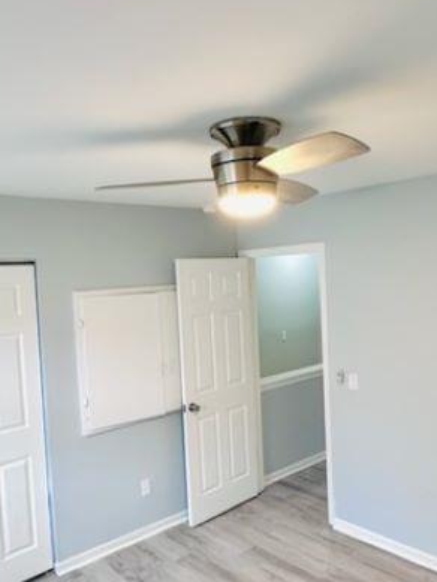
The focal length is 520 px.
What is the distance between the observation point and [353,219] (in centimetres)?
352

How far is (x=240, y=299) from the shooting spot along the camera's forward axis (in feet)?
13.8

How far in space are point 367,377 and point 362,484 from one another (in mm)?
746

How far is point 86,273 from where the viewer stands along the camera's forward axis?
3.43 m

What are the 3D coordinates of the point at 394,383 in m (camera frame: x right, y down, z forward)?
(1.12, 0.61, 3.36)

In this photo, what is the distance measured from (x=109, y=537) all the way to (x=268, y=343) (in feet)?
6.96

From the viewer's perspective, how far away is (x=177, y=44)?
128cm

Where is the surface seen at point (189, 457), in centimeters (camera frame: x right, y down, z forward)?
(-22, 123, 377)

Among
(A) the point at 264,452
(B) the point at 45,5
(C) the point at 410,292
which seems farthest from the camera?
(A) the point at 264,452

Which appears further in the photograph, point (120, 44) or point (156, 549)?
point (156, 549)

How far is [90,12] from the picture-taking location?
1.12 m

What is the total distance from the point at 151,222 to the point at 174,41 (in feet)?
8.37

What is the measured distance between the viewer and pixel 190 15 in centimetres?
116

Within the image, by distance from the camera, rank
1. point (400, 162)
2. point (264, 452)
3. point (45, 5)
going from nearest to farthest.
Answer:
point (45, 5), point (400, 162), point (264, 452)

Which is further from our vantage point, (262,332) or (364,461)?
(262,332)

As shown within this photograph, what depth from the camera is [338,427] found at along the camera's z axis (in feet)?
12.1

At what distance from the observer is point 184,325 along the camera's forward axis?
3.81m

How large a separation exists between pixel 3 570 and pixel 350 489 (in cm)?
231

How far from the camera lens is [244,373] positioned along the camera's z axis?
165 inches

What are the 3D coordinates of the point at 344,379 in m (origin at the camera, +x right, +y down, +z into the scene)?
(0.87, 0.63, 3.64)

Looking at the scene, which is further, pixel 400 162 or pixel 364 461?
pixel 364 461

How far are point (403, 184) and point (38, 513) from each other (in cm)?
305

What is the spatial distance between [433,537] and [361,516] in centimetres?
52
